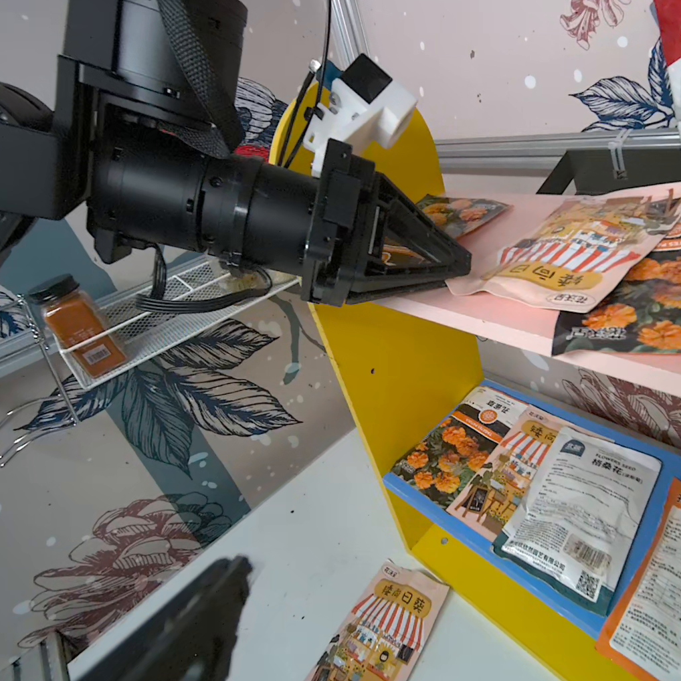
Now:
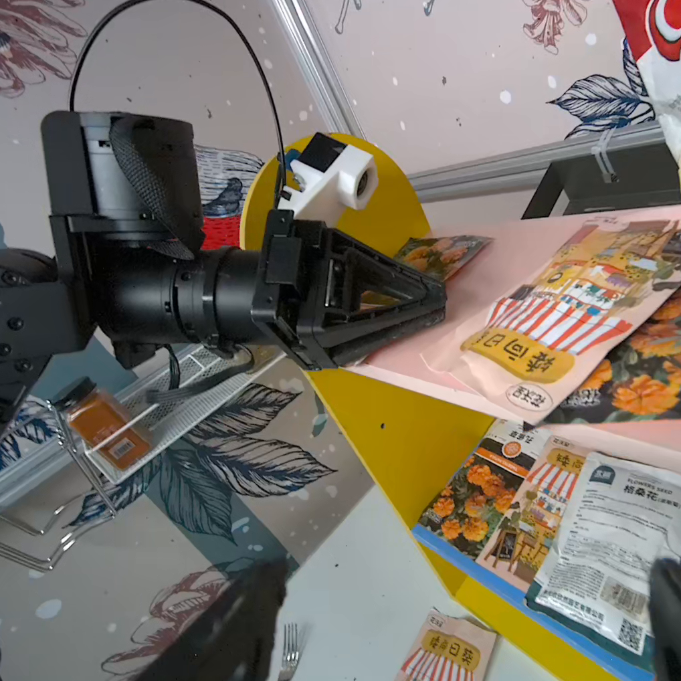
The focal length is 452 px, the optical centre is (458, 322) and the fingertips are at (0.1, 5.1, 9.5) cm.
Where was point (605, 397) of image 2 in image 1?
[630, 334]
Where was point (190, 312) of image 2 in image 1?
[215, 222]
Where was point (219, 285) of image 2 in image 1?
[254, 201]
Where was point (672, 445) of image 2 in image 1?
out of view
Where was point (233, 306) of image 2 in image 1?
[268, 229]
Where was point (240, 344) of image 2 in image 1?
[259, 266]
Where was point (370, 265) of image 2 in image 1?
[405, 218]
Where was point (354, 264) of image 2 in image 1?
[391, 214]
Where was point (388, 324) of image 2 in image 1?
[416, 281]
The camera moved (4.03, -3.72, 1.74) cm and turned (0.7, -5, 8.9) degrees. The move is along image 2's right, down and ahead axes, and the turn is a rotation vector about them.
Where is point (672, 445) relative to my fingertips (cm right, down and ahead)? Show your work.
In image 1: out of view, so can't triangulate
Depth by eye ≈ 17.0 cm
Right of the camera ≈ 8.0 cm
Down from the camera ≈ 4.3 cm
From the fingertips = (right, down, depth) − fingertips = (8.0, 4.3, 17.0) − (0.1, 5.1, 9.5) = (7.9, -0.8, 7.5) cm
Between the fingers? no
